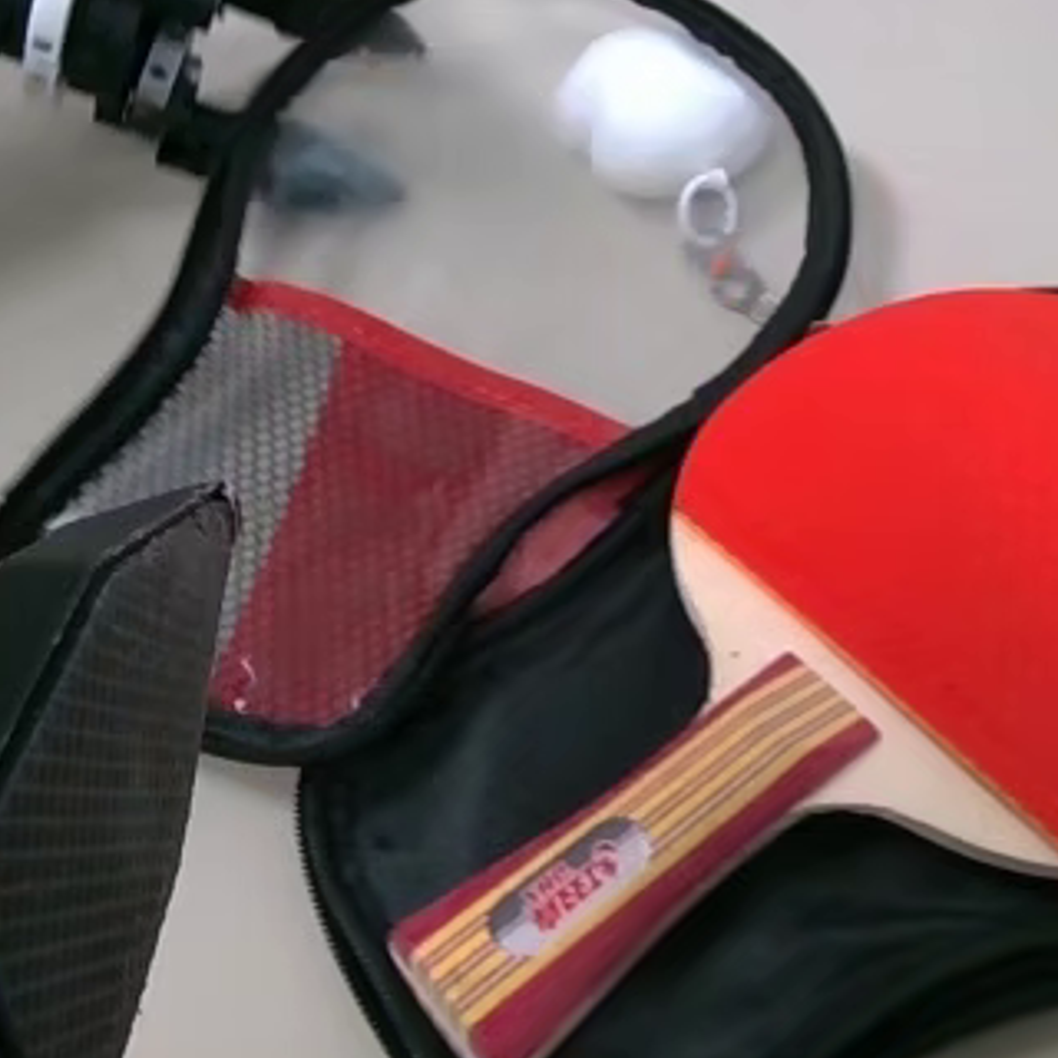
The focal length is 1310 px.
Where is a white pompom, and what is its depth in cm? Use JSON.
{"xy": [652, 107], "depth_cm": 40.5}
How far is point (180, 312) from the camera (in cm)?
35.0
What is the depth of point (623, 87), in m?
0.410
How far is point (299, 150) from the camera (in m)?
0.426
